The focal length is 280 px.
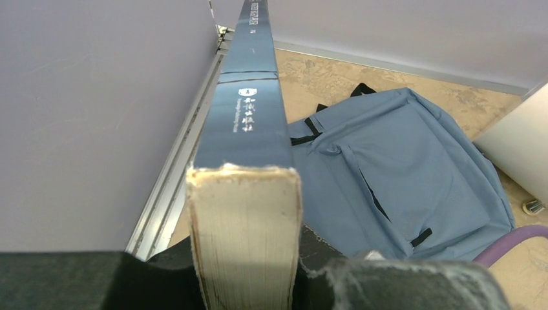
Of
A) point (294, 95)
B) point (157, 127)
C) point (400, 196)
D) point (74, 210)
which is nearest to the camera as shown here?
point (74, 210)

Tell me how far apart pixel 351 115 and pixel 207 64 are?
14.91 inches

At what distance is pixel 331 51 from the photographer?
25.41 inches

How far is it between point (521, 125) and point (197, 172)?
1.573ft

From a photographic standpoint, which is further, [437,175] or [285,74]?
[285,74]

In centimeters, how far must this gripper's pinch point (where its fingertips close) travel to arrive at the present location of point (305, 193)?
35.2

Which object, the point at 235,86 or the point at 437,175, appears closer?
the point at 235,86

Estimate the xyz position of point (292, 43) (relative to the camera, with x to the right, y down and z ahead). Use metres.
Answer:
(0.034, -0.272, 0.661)

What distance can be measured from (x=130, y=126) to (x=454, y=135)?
553 millimetres

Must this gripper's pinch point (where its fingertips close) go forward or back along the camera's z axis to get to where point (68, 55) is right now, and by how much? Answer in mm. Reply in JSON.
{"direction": "forward", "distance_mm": 182}

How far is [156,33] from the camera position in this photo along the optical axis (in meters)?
0.47

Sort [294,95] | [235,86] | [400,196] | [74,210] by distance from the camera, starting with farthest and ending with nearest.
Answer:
[294,95]
[400,196]
[74,210]
[235,86]

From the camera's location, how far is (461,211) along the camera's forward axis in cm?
43.4

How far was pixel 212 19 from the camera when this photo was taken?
655 millimetres

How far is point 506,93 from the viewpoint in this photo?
0.58 m

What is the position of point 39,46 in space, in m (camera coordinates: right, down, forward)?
(-0.258, -0.119, 0.296)

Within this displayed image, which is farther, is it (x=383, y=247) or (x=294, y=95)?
(x=294, y=95)

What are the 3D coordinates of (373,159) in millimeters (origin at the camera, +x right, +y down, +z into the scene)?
(157, 4, 456)

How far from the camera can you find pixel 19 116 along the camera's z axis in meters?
0.29

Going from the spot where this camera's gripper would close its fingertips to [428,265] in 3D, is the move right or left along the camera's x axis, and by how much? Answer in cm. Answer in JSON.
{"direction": "right", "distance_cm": 2.6}

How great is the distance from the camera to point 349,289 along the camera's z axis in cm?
3.1

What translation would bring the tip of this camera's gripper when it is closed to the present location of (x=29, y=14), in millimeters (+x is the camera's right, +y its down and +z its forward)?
(-246, -171, 133)

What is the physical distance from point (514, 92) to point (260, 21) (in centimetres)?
67.2

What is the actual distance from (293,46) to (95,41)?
419 millimetres

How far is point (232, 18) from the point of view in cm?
66.4

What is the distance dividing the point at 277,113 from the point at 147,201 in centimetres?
54.7

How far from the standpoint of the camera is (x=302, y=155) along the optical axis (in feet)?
1.67
